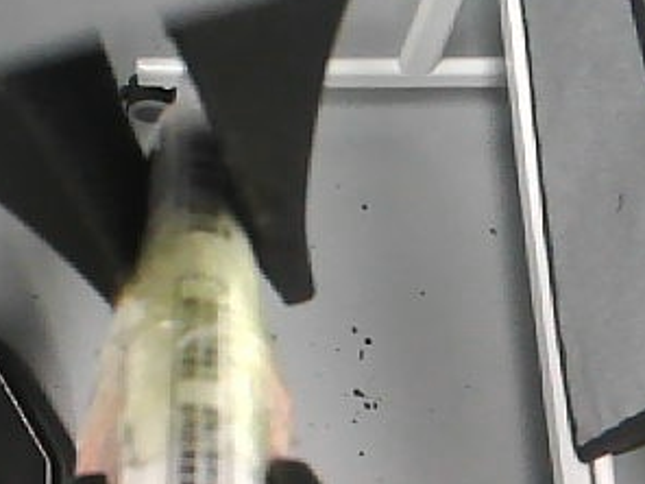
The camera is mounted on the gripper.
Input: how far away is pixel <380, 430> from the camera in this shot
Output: approx. 105.4cm
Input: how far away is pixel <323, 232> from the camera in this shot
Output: approx. 111.7cm
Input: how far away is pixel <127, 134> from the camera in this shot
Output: approx. 14.6cm
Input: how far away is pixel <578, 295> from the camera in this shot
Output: approx. 61.9cm
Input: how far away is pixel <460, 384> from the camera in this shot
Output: approx. 107.9cm
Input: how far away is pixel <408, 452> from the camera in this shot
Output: approx. 105.0cm
